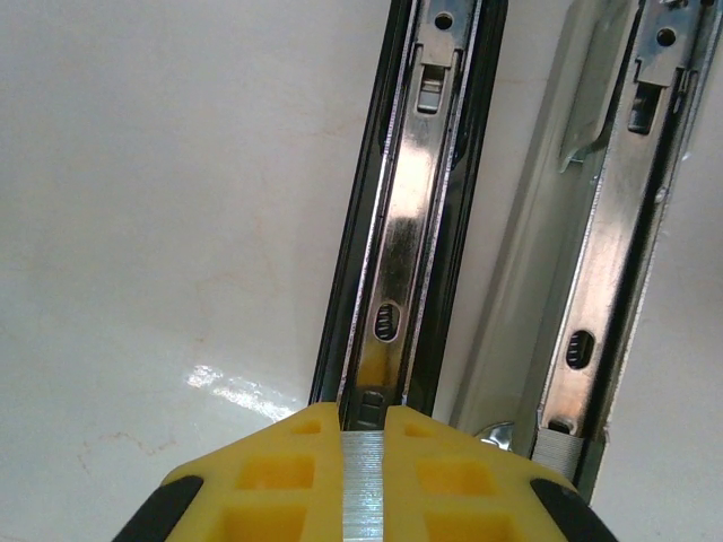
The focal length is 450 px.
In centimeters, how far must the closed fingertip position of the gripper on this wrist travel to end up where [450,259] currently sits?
4.3

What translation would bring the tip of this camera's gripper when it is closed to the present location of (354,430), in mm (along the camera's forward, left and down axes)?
(16, 3, 6)

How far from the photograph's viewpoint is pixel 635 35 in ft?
0.310

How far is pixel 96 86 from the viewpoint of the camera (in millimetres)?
144

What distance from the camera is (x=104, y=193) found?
0.145m

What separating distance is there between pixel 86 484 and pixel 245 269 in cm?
9.5

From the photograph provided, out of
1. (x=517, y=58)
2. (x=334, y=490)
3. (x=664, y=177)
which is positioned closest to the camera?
(x=334, y=490)

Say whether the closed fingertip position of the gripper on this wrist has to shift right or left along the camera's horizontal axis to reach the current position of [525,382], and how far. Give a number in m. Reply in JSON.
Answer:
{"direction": "right", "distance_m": 0.040}

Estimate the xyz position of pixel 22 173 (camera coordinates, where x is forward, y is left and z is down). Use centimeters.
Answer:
(14.9, 11.4, -3.3)

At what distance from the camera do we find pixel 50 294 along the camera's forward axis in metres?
0.150

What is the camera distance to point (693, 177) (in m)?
0.121

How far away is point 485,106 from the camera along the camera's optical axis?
0.107 m

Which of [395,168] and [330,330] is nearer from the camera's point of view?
[395,168]

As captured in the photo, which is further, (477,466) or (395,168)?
(395,168)

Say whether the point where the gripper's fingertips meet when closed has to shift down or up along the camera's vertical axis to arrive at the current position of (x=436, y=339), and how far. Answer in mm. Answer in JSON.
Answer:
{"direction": "up", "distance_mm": 17}

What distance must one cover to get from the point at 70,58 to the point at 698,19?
0.176 m

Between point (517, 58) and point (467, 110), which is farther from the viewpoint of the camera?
point (517, 58)

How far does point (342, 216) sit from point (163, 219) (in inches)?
2.32

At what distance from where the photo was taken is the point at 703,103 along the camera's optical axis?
0.391ft

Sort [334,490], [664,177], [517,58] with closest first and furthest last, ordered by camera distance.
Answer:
[334,490] → [664,177] → [517,58]

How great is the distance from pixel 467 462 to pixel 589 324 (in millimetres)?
49

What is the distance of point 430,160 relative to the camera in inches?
4.11

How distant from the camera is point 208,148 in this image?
139mm

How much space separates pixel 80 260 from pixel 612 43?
6.50 inches

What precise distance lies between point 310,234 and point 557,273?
70 mm

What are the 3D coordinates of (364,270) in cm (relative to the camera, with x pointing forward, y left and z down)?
(10.6, -0.1, 0.0)

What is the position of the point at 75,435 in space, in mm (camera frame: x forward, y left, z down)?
(151, 98, 56)
